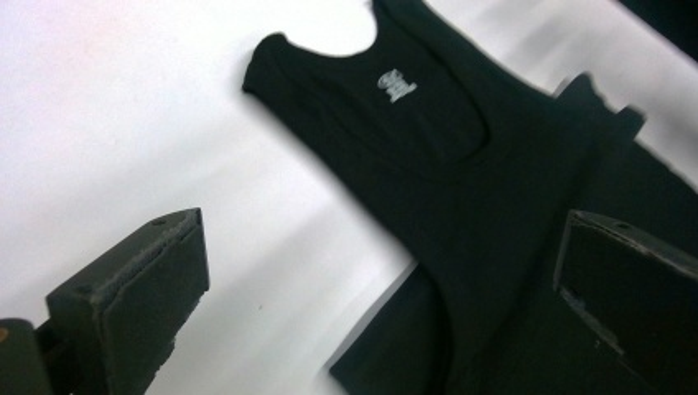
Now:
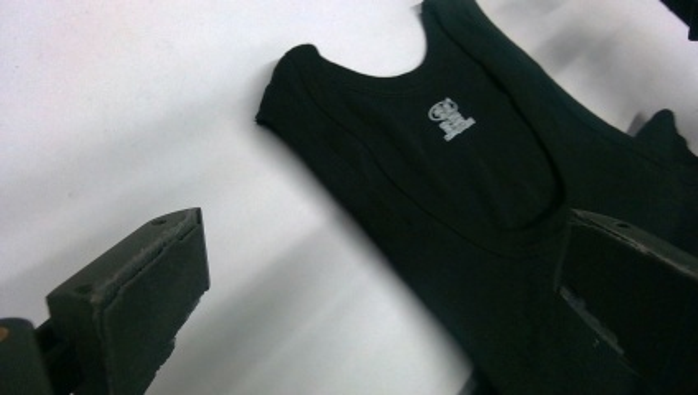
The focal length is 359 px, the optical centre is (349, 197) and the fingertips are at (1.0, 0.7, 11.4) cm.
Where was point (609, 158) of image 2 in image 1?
[530, 110]
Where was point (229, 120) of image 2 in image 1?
[222, 91]
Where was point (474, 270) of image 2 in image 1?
[414, 192]
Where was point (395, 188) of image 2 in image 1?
[351, 136]
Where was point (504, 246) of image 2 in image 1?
[438, 175]
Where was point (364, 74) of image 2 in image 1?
[325, 55]
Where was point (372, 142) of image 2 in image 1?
[332, 103]
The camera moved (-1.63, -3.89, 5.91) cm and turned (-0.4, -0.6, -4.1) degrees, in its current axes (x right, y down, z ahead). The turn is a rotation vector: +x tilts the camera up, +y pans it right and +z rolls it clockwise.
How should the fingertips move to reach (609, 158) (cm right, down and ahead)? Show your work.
In image 1: (530, 110)
Lens distortion: small
With the camera's turn undone = (530, 110) rotated by (0.4, 0.6, 4.1) degrees = (541, 120)
Shift in x = 541 - 609 = -68 px
Pixels from centre = 541 - 349 = 192 px
Depth = (focal length · move right - pixels from centre · move ahead) / shift = (359 · (-1.63) - 192 · 5.91) / (-68) = (-585.17 - 1134.72) / (-68) = -1719.89 / (-68) = 25.3 cm
Right of the camera ≈ 18.6 cm
Down from the camera ≈ -2.8 cm
From the fingertips = (right, down, depth) - fingertips = (18.6, -2.8, 25.3) - (1.0, 0.7, 11.4) = (17.6, -3.5, 13.9) cm
Is that point where the fingertips would close? no
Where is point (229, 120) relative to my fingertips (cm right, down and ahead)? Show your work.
In image 1: (222, 91)
Lens distortion: small
With the camera's turn undone = (222, 91) rotated by (0.4, 0.6, 4.1) degrees = (234, 80)
Shift in y = 80 - 120 = -40 px
Pixels from centre = 80 - 197 = -117 px
Depth = (focal length · move down - pixels from centre · move ahead) / shift = (359 · (-3.89) - (-117) · 5.91) / (-40) = (-1396.51 - (-691.47)) / (-40) = -705.04 / (-40) = 17.6 cm
Right of the camera = (x - centre x) · depth / focal length = (229 - 349) · 17.6 / 359 = -5.9 cm
Down from the camera = (y - centre y) · depth / focal length = (120 - 197) · 17.6 / 359 = -3.8 cm
From the fingertips = (right, down, depth) - fingertips = (-5.9, -3.8, 17.6) - (1.0, 0.7, 11.4) = (-6.9, -4.5, 6.2) cm
Is that point where the fingertips would close? no
